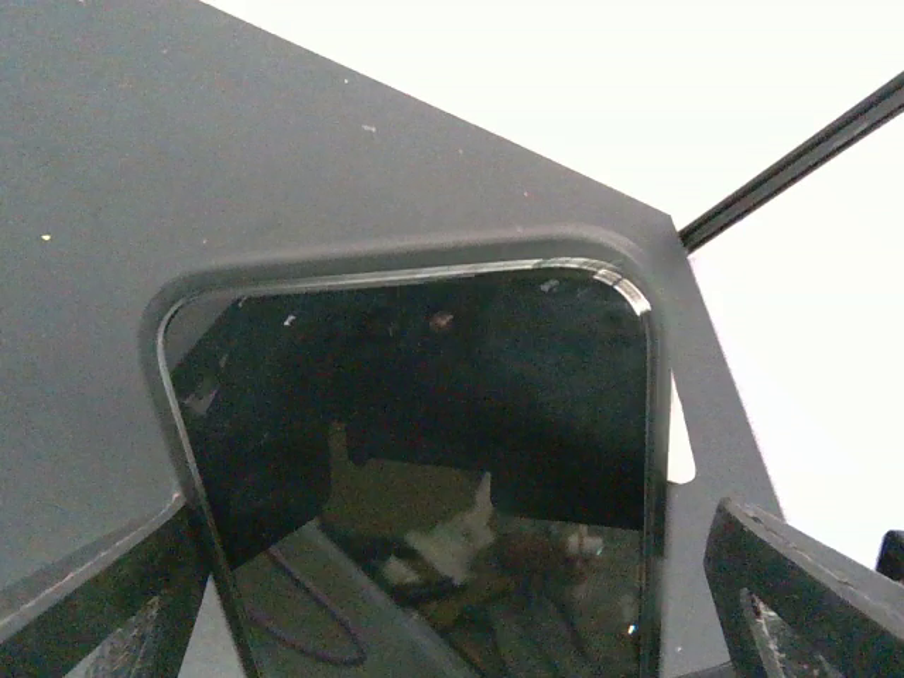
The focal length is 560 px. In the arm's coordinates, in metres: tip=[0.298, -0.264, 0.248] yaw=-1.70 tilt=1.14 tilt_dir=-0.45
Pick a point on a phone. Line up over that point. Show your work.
Phone: pixel (425, 410)
Spot straight below the gripper: (457, 535)
Error right in the image ≈ -0.016 m
Error up in the image ≈ 0.013 m
Image right, in the arm's axes = (cos(yaw), sin(yaw)) = (cos(-1.70), sin(-1.70)) = (-0.129, -0.992)
Image up, in the arm's axes = (-sin(yaw), cos(yaw)) = (0.992, -0.129)
Move = error right × image right + error up × image up = -0.016 × (-0.129, -0.992) + 0.013 × (0.992, -0.129) = (0.015, 0.014) m
Goal = tip + move = (0.298, -0.264) + (0.015, 0.014) = (0.313, -0.250) m
Length of the move = √(0.015² + 0.014²) = 0.021 m
Lined up before moving (within 0.02 m)? 0.021 ≥ 0.02, so no
